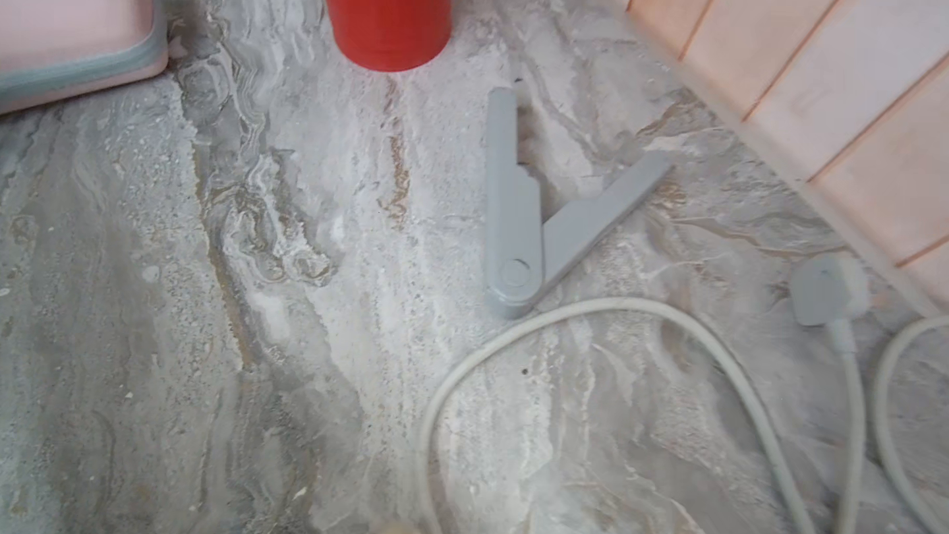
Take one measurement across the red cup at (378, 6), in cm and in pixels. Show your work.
Real size ~ 8.3 cm
Opposite edges: (327, 6), (450, 6)
Size in pixels = 450 - 327 = 123 px
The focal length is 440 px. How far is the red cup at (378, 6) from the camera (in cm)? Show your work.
Depth = focal length * real size / size in pixels = 440 * 8.3 / 123 = 29.7 cm
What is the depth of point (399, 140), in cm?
30.5
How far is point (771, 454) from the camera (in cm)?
23.2
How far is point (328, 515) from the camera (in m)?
0.225
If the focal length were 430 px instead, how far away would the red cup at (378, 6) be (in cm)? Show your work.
Depth = focal length * real size / size in pixels = 430 * 8.3 / 123 = 29.0 cm
